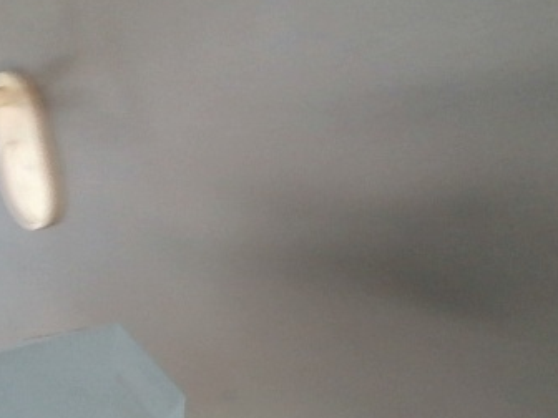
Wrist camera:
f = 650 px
Straight-line distance, the point at <384, 63> to the rack near <25, 155>, in cm? Number only.
60.6

Straight-line distance, the point at <75, 105> to the point at <442, 174>, in cm? Number only.
49.7

Straight-line distance, the point at <369, 413> to the point at <523, 0>, in cm? Number only.
34.3

Straight-line distance, the point at <273, 375> to the point at <58, 319>, in cm? Number only.
48.1

